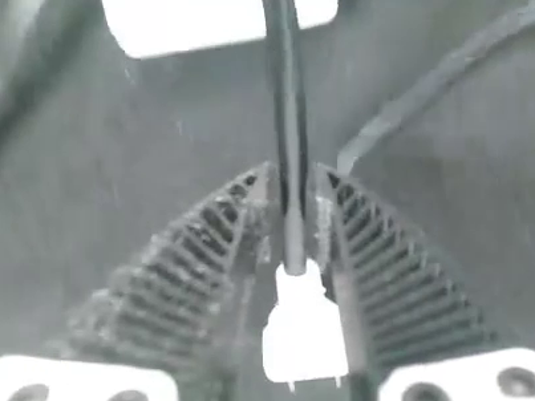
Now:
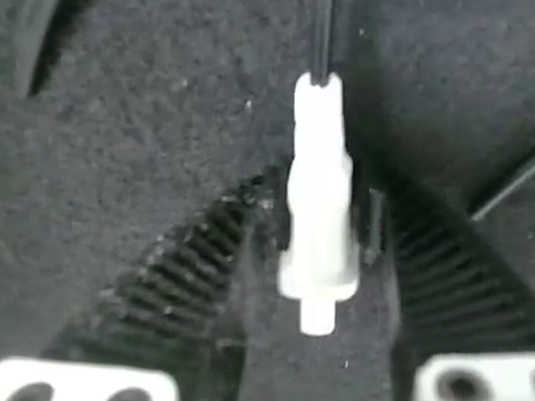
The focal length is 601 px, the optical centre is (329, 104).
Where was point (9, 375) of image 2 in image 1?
on the gripper
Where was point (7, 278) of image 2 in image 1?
out of view
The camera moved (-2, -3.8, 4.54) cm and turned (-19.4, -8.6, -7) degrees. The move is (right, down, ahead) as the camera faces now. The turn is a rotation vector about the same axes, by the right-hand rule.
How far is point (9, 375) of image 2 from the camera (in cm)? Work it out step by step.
In image 1: it moves with the camera, so can't triangulate
Estimated depth ≈ 7.6 cm
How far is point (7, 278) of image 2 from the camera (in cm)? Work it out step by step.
In image 1: out of view, so can't triangulate
Estimated depth ≈ 14.1 cm
